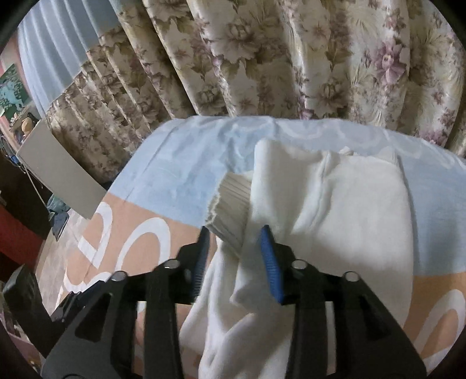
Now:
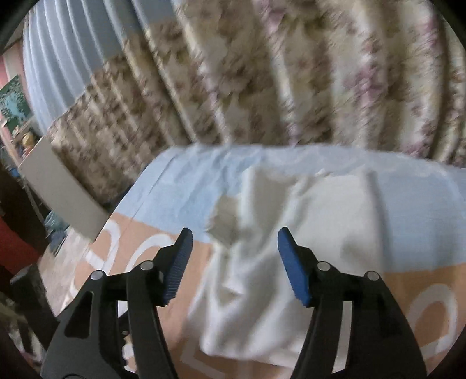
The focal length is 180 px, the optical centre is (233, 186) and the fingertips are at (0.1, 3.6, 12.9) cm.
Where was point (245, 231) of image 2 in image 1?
[257, 221]
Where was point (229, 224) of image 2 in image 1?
[237, 211]
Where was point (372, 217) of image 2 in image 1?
[400, 207]
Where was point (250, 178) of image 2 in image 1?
[263, 152]
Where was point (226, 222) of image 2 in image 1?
[232, 207]
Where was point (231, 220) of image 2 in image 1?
[239, 206]
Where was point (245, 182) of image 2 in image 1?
[258, 158]
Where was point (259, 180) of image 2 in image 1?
[275, 155]
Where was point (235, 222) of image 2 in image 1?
[245, 208]
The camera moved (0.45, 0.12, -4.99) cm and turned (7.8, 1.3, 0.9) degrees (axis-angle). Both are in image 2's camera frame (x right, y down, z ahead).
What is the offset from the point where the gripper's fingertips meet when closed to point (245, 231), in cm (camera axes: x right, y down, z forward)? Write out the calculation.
Same point in image 1: (257, 221)
Lens distortion: small
Without the rotation = (257, 221) rotated by (-7.8, -1.3, -0.9) degrees = (254, 247)
Parallax in y = 247 − 231 = 16 px
Pixels from centre = 247 − 186 = 61 px
Depth = (focal length × move down − pixels from centre × move ahead) ÷ parallax = (180 × 0.12 − 61 × (-4.99)) ÷ 16 = (21.6 − (-304.39)) ÷ 16 = 325.99 ÷ 16 = 20.4 cm
Right of the camera ≈ 1.4 cm
Down from the camera ≈ 5.3 cm
From the fingertips = (right, down, depth) − fingertips = (1.4, 5.3, 20.4) − (0.1, 3.6, 12.9) = (1.3, 1.7, 7.5) cm
Between the fingers? no
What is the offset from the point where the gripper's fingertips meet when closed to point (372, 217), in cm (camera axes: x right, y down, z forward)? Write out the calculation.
Same point in image 1: (400, 207)
Lens distortion: too large to triangulate
Estimated depth ≈ 19.7 cm
Right of the camera ≈ 19.9 cm
Down from the camera ≈ 4.4 cm
From the fingertips = (right, down, depth) − fingertips = (19.9, 4.4, 19.7) − (0.1, 3.6, 12.9) = (19.8, 0.8, 6.8) cm
Between the fingers? no
